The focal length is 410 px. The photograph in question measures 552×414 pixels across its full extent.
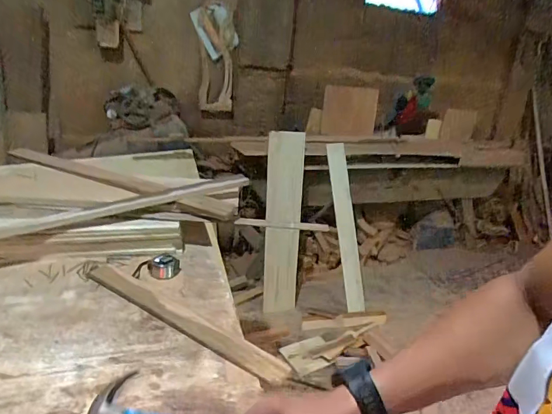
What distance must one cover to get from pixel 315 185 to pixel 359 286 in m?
0.66

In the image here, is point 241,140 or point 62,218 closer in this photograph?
point 62,218

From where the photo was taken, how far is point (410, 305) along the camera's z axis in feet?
8.08

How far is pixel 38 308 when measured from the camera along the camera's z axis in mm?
791

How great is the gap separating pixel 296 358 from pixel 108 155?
142.3cm

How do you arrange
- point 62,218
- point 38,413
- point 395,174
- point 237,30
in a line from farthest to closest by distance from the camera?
1. point 395,174
2. point 237,30
3. point 62,218
4. point 38,413

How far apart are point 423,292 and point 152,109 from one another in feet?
6.22

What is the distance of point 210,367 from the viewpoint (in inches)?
27.18

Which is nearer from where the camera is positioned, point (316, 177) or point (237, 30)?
point (237, 30)

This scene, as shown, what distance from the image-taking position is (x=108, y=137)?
2085 mm

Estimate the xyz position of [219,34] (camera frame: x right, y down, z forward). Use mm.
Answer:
(-304, -921, 2185)

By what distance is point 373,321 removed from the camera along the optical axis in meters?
2.27

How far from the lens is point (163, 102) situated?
212.7 cm

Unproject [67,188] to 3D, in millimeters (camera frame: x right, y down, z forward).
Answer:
(-619, -55, 1214)

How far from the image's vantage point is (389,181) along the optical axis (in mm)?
2727

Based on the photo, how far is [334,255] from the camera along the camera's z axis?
271.6cm

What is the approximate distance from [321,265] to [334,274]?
0.11 meters

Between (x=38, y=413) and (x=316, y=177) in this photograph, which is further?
(x=316, y=177)

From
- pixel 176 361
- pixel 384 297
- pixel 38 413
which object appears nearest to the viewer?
pixel 38 413

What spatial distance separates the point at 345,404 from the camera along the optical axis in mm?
404

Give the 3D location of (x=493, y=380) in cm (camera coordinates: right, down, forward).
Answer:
(22.2, 17.7, 41.6)

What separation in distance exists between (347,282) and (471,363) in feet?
6.30

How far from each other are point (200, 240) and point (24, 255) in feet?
1.32
